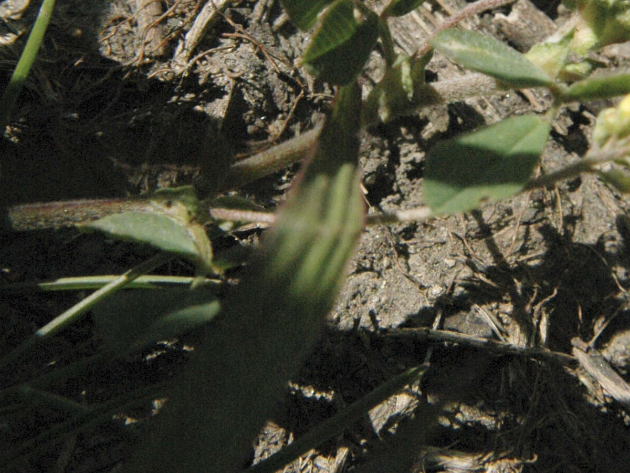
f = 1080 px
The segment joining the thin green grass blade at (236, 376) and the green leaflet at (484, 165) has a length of 28 mm.
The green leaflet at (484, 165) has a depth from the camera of 88 mm.
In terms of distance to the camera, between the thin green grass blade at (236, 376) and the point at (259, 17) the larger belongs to the point at (259, 17).
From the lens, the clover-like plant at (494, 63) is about 89 mm away.
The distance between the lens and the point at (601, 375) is 112 mm.
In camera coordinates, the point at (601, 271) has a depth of 117 mm.
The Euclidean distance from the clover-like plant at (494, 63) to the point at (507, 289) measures 30 mm.
